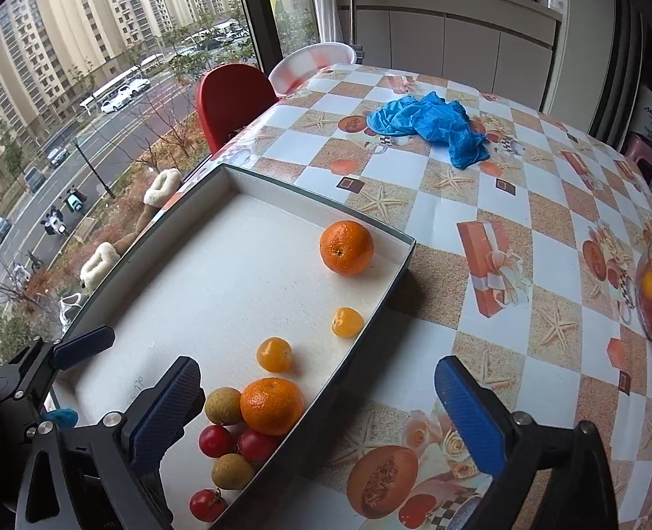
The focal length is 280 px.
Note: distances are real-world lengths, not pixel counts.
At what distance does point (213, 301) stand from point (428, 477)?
7.98 inches

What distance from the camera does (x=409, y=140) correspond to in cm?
31.3

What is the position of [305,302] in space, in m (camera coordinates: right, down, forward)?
(-0.015, 0.028, 0.203)

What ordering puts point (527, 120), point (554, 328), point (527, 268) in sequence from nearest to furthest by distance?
point (554, 328), point (527, 268), point (527, 120)

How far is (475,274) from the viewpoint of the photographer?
0.204m

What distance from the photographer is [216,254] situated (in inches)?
9.33

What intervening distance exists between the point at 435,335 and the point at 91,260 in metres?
0.907

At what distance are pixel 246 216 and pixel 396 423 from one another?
219 millimetres

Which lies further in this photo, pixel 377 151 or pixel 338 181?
pixel 377 151

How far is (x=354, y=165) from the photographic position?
0.961 ft

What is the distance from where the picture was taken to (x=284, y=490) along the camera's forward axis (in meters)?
0.133

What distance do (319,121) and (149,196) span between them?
2.253 ft

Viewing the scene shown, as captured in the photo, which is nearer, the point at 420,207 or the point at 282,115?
the point at 420,207

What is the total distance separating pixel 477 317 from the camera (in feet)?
0.603

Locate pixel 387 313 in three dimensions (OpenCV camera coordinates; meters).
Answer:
(0.044, 0.035, 0.196)

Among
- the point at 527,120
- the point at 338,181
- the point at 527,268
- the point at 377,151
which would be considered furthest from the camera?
the point at 527,120

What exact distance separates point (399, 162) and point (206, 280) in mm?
233

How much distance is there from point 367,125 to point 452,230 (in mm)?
199

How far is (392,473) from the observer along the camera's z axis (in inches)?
5.27

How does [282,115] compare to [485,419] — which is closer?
[485,419]

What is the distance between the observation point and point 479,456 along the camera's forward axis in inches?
2.43

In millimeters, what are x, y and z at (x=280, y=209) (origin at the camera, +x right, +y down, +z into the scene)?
(-43, -53, 259)

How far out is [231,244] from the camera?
24.1 centimetres
